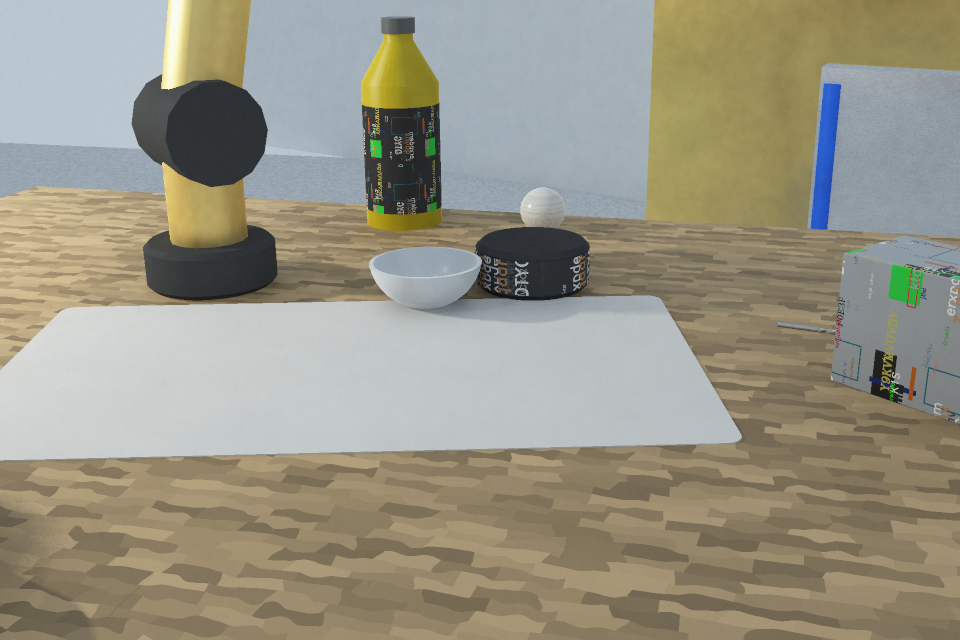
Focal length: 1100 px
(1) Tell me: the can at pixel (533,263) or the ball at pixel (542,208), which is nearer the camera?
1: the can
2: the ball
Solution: 1
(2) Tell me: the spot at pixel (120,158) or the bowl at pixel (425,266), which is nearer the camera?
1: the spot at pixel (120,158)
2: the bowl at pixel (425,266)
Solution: 2
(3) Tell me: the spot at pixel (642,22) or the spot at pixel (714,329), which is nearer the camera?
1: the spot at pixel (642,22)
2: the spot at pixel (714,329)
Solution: 2
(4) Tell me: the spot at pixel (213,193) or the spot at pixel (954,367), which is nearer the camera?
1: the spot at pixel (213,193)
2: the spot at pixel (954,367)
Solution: 2
